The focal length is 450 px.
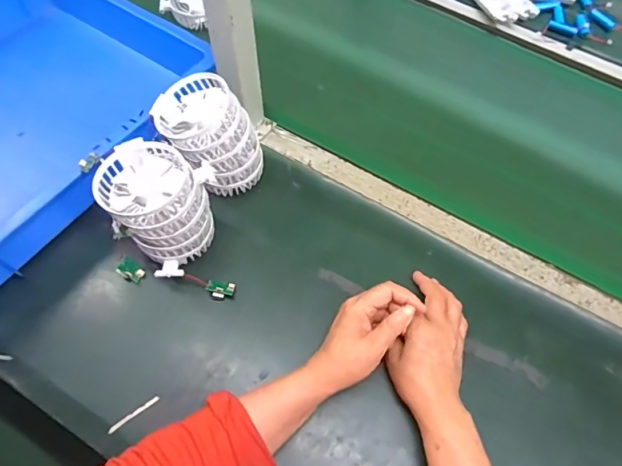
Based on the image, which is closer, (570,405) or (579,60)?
(570,405)

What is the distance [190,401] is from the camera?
473 millimetres

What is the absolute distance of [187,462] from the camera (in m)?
0.394

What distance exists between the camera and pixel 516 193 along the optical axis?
0.761m

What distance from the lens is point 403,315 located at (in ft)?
1.487

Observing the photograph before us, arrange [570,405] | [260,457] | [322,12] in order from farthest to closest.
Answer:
[322,12]
[570,405]
[260,457]

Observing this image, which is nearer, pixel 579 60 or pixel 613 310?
pixel 613 310

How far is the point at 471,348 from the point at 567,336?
11.0 cm

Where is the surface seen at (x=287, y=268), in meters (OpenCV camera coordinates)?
(-0.029, 0.044, 0.561)

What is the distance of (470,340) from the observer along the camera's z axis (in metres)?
0.503

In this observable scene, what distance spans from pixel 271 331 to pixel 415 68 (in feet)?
1.627

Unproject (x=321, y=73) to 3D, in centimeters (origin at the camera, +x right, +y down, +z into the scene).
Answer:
(1.7, -24.8, 70.1)

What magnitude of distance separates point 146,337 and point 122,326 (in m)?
0.031

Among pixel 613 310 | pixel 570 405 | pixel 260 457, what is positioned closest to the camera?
pixel 260 457

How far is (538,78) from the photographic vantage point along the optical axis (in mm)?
732

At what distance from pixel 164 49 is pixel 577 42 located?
0.713m

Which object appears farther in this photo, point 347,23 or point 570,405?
point 347,23

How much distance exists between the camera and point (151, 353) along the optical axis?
1.639 feet

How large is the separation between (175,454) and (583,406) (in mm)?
413

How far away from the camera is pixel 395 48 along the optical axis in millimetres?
741

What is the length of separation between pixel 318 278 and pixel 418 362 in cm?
16.3

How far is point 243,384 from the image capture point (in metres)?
0.483

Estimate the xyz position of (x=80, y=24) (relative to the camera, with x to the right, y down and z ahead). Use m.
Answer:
(-0.370, -0.336, 0.748)
